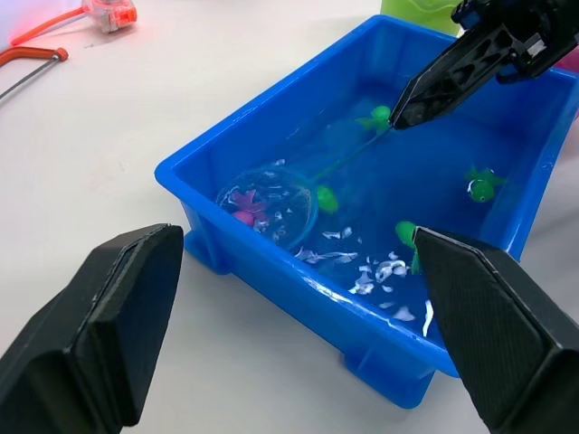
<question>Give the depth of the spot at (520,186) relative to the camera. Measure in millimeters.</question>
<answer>219 mm</answer>
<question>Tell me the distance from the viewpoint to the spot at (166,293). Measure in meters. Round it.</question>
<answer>0.09 m</answer>
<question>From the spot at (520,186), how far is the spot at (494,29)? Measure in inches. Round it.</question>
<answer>4 in</answer>
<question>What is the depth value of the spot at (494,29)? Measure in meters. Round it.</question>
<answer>0.20 m</answer>
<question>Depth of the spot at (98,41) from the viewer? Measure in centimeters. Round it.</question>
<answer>50 cm</answer>
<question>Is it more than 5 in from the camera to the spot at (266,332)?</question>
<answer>yes</answer>
